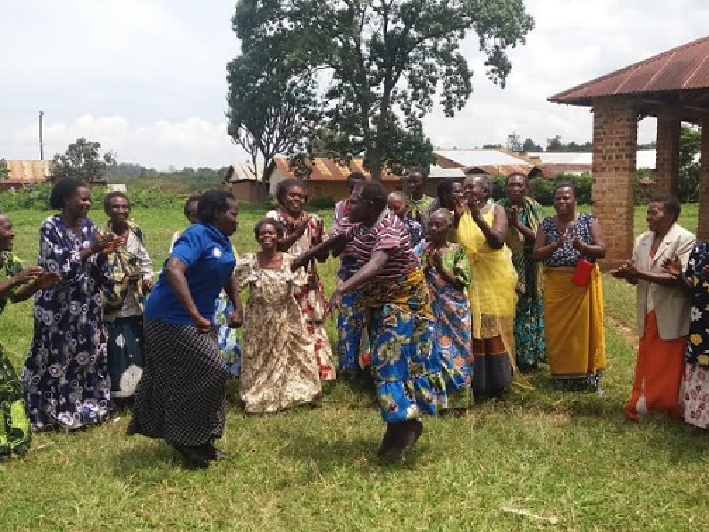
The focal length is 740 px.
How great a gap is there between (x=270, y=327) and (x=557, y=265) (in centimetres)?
229

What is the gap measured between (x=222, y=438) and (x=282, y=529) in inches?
55.4

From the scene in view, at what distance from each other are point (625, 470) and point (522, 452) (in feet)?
1.95

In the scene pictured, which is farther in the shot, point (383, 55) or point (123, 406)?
point (383, 55)

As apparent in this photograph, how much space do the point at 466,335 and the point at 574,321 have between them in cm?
96

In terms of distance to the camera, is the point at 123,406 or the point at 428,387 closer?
the point at 428,387

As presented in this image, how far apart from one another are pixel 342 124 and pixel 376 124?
4.73 ft

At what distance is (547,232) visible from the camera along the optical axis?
5805mm

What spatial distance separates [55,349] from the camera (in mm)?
5056

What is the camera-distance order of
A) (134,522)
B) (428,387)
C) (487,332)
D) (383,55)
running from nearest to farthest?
(134,522), (428,387), (487,332), (383,55)

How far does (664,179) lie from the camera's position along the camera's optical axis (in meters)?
13.8

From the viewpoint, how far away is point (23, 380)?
507 centimetres

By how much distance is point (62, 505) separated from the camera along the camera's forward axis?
382cm

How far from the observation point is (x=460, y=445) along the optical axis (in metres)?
4.70

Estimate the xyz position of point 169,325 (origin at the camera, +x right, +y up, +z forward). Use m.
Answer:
(-1.06, -0.34, 4.19)

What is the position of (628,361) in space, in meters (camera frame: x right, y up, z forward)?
(2.49, -0.86, 6.76)

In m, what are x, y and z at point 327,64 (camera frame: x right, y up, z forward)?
(-1.14, 8.36, 30.44)

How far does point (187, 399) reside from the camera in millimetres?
4247

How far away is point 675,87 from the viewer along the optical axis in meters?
10.1

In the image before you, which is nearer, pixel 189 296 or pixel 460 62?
pixel 189 296

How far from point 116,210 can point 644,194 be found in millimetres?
30144

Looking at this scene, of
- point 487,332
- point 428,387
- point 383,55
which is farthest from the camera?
point 383,55

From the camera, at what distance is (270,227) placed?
5635 mm
